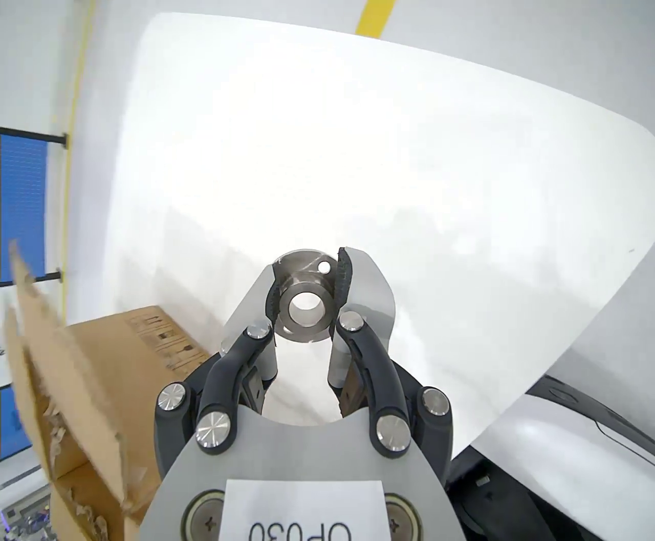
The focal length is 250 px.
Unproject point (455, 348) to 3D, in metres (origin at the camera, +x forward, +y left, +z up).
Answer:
(0.187, -0.113, -0.066)

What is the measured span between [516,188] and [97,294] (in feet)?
8.716

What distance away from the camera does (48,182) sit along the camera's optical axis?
208.5cm

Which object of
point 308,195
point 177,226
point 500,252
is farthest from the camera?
point 177,226

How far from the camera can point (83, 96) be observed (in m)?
1.789

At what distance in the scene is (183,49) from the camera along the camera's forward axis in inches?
11.91

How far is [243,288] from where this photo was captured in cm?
29.6

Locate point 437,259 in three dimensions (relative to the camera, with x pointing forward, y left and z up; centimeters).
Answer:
(18.7, -9.7, 0.3)

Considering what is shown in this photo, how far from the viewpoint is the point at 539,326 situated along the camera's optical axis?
157 millimetres

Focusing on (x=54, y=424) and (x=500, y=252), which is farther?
(x=54, y=424)

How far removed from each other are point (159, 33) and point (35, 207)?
2.878 m

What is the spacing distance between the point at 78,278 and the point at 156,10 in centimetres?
219.4

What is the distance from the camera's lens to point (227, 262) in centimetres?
30.4

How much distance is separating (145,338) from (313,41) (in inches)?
15.54

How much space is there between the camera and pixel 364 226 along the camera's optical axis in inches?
8.40

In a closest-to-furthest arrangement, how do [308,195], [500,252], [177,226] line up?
1. [500,252]
2. [308,195]
3. [177,226]

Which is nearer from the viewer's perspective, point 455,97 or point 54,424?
point 455,97

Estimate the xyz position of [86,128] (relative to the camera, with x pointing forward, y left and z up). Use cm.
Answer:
(179.7, 172.1, 104.3)

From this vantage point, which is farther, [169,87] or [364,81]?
[169,87]

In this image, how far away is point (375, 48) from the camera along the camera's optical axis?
0.190 m

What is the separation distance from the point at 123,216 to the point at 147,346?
9.51 inches

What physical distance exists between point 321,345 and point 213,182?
0.230 meters

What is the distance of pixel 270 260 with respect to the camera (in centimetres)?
27.0
